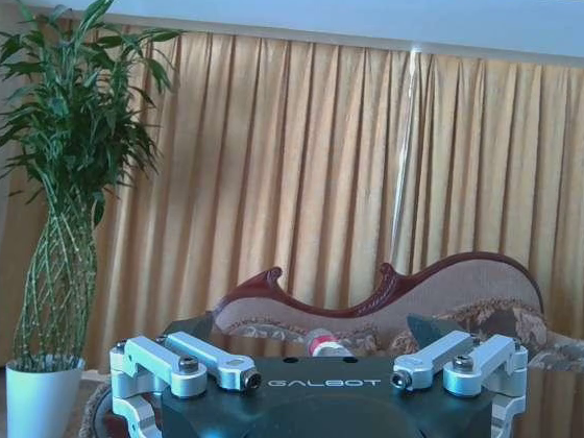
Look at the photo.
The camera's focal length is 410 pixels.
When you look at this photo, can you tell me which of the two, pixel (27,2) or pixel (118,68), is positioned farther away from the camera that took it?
Pixel (27,2).
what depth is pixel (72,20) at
About 8.5 feet.
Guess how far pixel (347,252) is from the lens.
About 8.7 feet.
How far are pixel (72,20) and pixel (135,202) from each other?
About 4.0 feet.
